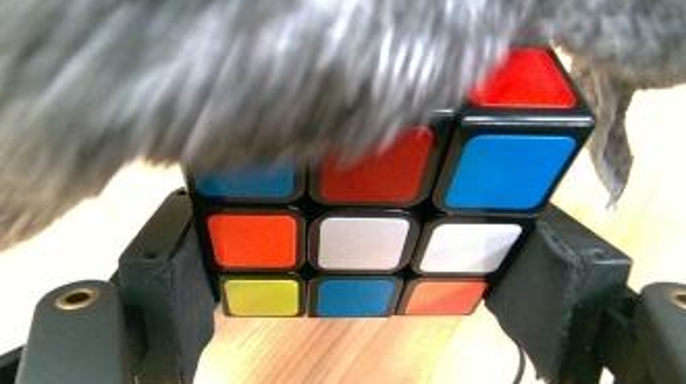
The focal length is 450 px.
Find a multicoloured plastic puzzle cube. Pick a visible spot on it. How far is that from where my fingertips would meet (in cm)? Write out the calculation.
Where the fingertips would meet: pixel (343, 213), depth ≈ 11.2 cm
Multicoloured plastic puzzle cube: pixel (381, 235), depth ≈ 8.3 cm
Ahead = object depth - fingertip depth = 8.3 - 11.2 = -2.9 cm
Right of the fingertips ≈ 0.5 cm
Down from the fingertips ≈ 0.4 cm
Straight-line distance = √(ahead² + right² + down²) = √((-2.9)² + 0.5² + 0.4²) = 3.0 cm
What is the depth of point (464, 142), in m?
0.07
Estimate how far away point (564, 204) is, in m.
0.18
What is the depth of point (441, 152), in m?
0.07
